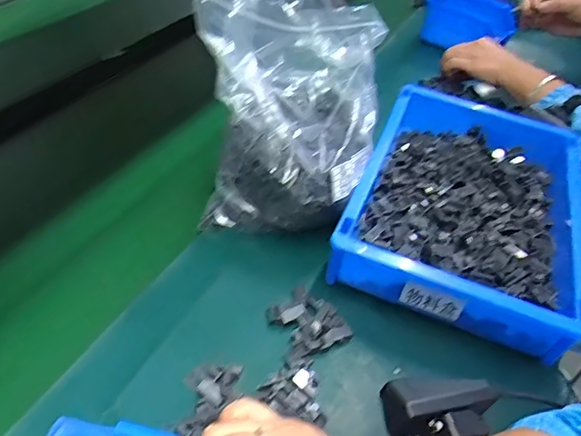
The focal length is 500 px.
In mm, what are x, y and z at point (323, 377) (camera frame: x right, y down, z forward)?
(26, 126, 399)

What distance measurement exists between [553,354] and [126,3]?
101.9cm

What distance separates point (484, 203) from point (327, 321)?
0.234m

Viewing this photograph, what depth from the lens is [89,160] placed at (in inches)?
23.76

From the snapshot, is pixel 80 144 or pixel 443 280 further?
pixel 80 144

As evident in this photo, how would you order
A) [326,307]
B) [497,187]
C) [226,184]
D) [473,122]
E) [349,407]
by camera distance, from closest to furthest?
[349,407]
[326,307]
[226,184]
[497,187]
[473,122]

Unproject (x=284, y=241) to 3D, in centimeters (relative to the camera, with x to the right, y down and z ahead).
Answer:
(-0.6, 2.3, 49.2)

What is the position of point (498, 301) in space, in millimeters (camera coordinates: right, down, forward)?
(162, 65, 393)

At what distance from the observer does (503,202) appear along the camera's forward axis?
1.798 feet

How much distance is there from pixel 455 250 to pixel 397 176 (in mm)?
115

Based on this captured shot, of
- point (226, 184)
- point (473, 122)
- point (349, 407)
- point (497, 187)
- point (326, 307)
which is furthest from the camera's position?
point (473, 122)

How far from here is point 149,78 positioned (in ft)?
1.932

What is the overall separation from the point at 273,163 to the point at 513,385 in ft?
0.917

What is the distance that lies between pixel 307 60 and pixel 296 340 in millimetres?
280

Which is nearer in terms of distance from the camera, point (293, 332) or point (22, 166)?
point (293, 332)

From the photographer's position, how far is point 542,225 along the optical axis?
521 mm

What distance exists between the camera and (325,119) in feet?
1.621

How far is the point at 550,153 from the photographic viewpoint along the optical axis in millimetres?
605

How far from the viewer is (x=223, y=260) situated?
47.9 centimetres

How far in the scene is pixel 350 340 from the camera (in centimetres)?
42.5

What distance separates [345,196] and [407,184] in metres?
0.117

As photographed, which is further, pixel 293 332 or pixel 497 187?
pixel 497 187

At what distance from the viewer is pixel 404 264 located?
405 millimetres
